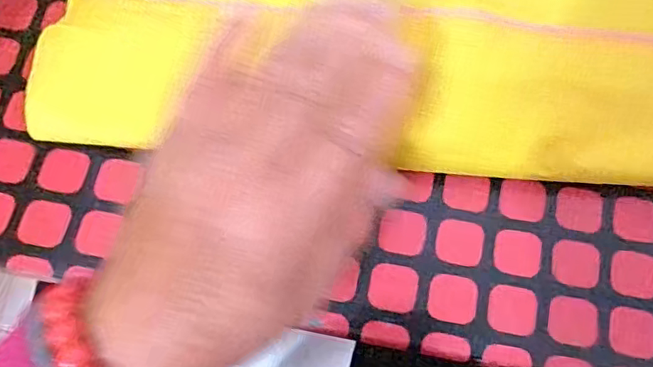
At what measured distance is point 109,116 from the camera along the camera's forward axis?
0.873 feet

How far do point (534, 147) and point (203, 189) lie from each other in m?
0.139

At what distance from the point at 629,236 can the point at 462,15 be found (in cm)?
12.5

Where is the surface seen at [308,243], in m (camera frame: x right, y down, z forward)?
(-0.006, 0.020, 0.193)

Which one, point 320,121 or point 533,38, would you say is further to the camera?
point 533,38

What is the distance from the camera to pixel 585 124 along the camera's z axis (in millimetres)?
239

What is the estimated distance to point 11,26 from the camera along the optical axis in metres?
0.296

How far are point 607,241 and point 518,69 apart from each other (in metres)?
0.088

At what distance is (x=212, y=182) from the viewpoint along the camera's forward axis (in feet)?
0.614

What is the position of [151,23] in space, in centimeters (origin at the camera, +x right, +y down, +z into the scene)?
(-7.9, -7.3, 26.3)

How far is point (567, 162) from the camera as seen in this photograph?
0.239 m

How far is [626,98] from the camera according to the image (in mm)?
242

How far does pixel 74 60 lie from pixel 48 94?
19 mm

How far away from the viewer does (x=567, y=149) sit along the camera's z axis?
23.9 cm

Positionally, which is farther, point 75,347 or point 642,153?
point 642,153

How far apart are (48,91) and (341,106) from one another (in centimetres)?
14.5

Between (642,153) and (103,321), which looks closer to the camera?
(103,321)

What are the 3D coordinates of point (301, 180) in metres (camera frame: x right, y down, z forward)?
(-0.008, -0.001, 0.184)

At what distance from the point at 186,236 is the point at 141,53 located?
0.376 feet

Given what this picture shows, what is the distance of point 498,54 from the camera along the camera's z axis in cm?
23.7

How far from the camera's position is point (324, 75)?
195mm
